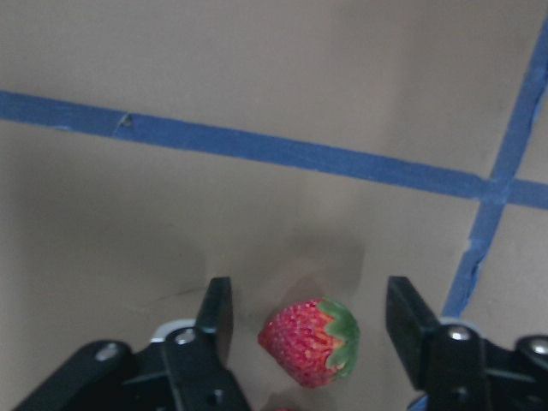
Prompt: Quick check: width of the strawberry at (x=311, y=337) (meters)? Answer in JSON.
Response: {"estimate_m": 0.032}

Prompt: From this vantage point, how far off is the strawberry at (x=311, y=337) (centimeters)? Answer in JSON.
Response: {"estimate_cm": 13.7}

